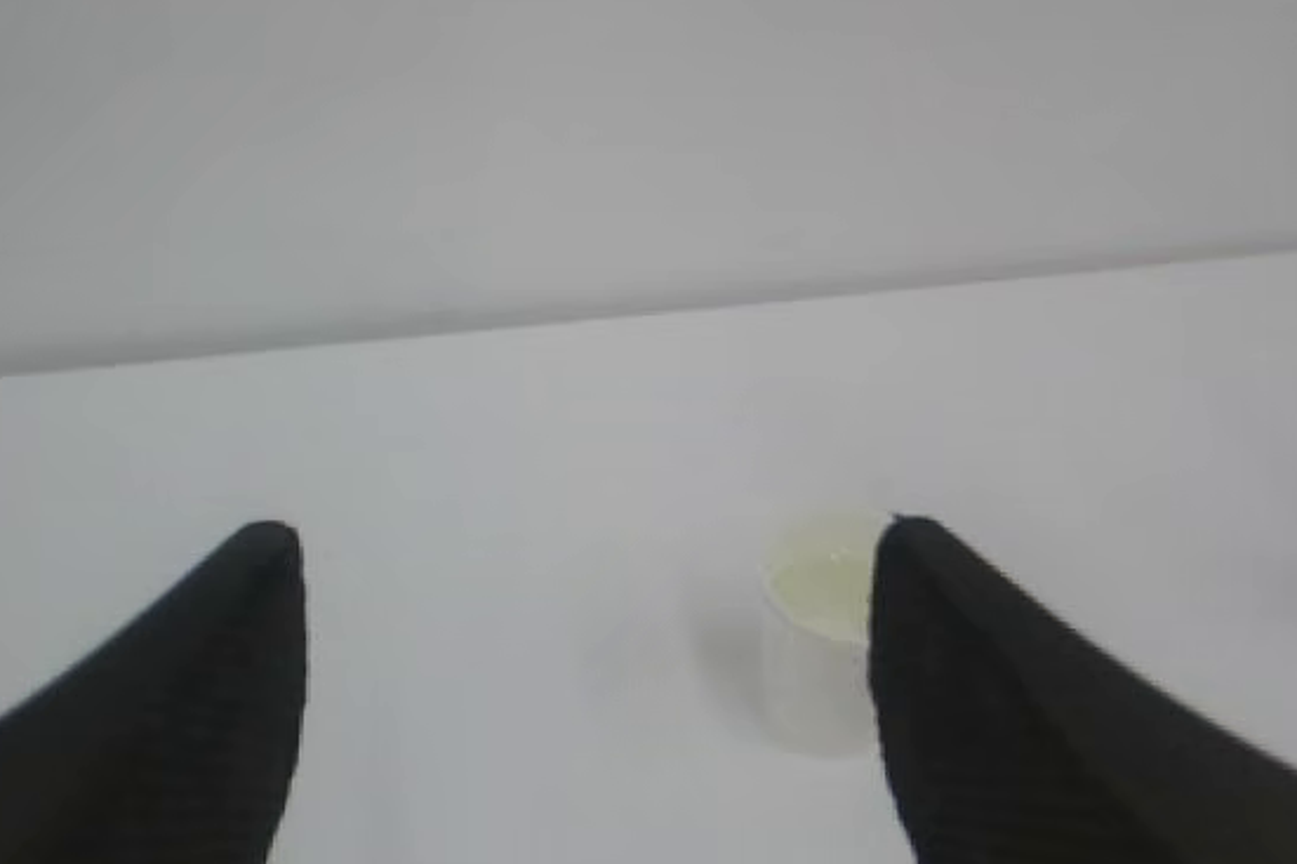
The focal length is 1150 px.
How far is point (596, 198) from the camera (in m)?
0.742
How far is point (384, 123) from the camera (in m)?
0.692
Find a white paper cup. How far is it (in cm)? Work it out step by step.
Pixel: (820, 563)
Endpoints: (811, 753), (829, 515)
Span in the image = sqrt((829 - 811)^2 + (753 - 515)^2) = 239 px
True span: about 9.7 cm
Depth = focal length * true span / span in the image = 1150 * 9.7 / 239 = 46.7 cm
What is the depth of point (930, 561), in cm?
10.5
